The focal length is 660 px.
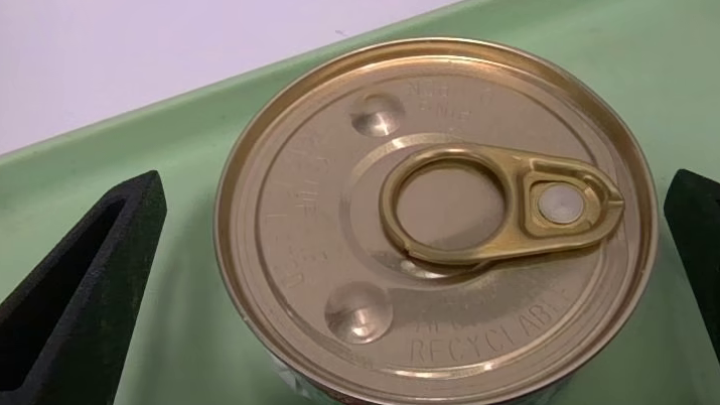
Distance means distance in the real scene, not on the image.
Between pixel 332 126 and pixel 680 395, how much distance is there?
0.078 m

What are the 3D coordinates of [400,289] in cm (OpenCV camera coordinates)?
(0.6, 1.3, 9.5)

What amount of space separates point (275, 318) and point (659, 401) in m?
0.071

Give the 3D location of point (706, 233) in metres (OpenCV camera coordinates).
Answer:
(0.055, 0.005, 0.103)

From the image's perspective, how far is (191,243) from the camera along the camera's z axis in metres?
0.143

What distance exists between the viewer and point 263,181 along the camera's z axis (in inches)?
4.16

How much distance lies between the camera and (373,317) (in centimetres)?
9.2

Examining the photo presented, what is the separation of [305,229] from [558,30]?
100 mm

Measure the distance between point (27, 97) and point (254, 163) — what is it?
104 millimetres

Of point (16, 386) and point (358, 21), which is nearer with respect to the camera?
point (16, 386)

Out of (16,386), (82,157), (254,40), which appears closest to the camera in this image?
(16,386)

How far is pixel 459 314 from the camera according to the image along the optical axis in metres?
0.091

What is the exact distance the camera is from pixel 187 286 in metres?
0.137

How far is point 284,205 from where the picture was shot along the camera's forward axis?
10.4cm

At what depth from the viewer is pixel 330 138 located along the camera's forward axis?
11.0 centimetres

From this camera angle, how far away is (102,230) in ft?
0.330

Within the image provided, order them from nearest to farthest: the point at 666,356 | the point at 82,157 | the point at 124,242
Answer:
the point at 124,242 → the point at 666,356 → the point at 82,157

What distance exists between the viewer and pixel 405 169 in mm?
105

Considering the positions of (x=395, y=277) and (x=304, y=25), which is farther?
(x=304, y=25)

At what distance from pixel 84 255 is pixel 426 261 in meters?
0.050

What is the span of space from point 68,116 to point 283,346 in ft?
0.371

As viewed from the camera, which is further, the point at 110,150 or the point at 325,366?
the point at 110,150

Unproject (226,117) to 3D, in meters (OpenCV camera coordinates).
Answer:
(-0.032, -0.020, 0.157)
